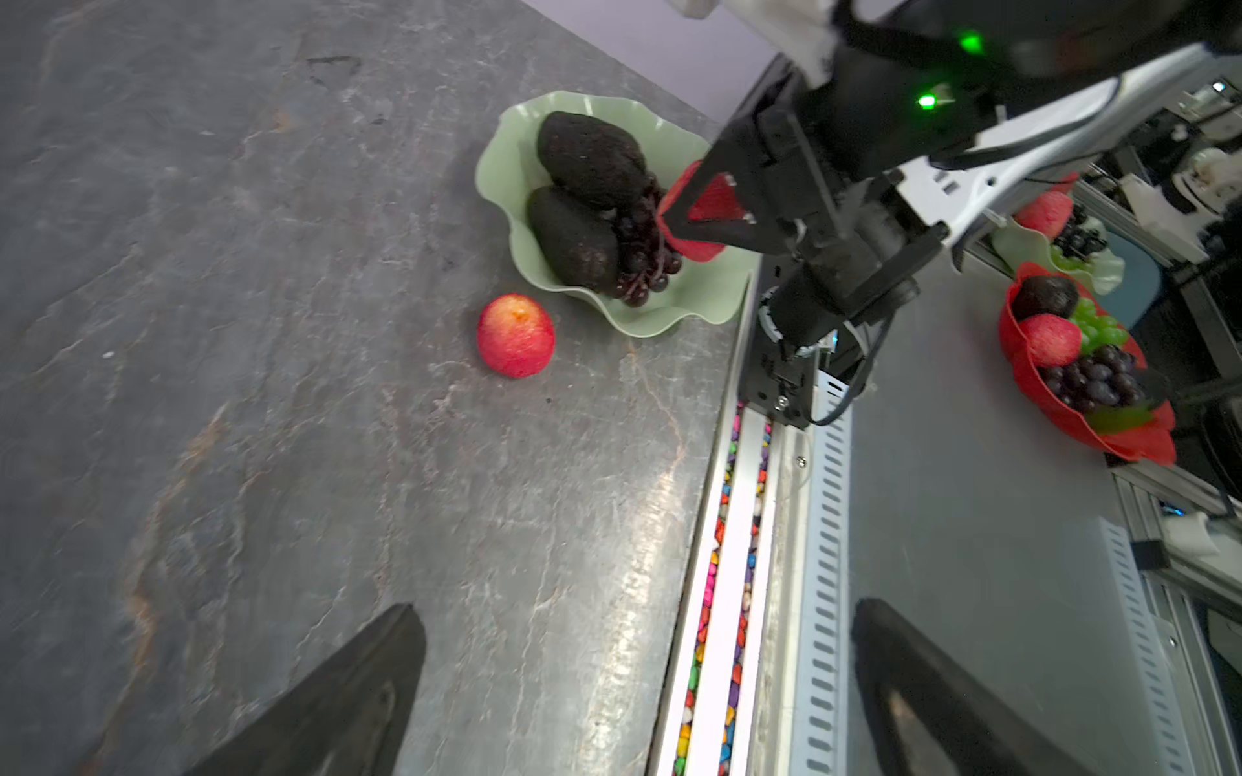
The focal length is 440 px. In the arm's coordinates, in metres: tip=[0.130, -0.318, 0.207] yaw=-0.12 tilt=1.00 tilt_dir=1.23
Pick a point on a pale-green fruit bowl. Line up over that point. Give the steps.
Pale-green fruit bowl: pixel (705, 292)
Spot straight below the gripper: (518, 638)
Error right in the picture ~ 0.117 m
Error up in the picture ~ 0.228 m
Picture right, in the arm's axes = (cos(yaw), sin(yaw)) = (cos(-0.12), sin(-0.12)) = (0.993, -0.120)
Picture up, in the arm's axes = (-sin(yaw), cos(yaw)) = (0.120, 0.993)
Move = error right * picture right + error up * picture up = 0.117 * (0.993, -0.120) + 0.228 * (0.120, 0.993) = (0.144, 0.212) m
Target = tip + move = (0.130, -0.318) + (0.144, 0.212) = (0.274, -0.106) m
Distance to move = sqrt(0.144**2 + 0.212**2) = 0.256 m
Lined up before moving (within 0.02 m)? 0.256 >= 0.02, so no
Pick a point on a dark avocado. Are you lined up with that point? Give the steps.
Dark avocado: pixel (576, 235)
Spot straight below the gripper: (518, 638)
Error right in the picture ~ 0.007 m
Error up in the picture ~ 0.236 m
Picture right, in the arm's axes = (cos(yaw), sin(yaw)) = (cos(-0.12), sin(-0.12)) = (0.993, -0.120)
Picture up, in the arm's axes = (-sin(yaw), cos(yaw)) = (0.120, 0.993)
Move = error right * picture right + error up * picture up = 0.007 * (0.993, -0.120) + 0.236 * (0.120, 0.993) = (0.035, 0.234) m
Target = tip + move = (0.130, -0.318) + (0.035, 0.234) = (0.165, -0.084) m
Distance to move = sqrt(0.035**2 + 0.234**2) = 0.237 m
Lined up (within 0.02 m)? 0.237 >= 0.02, so no
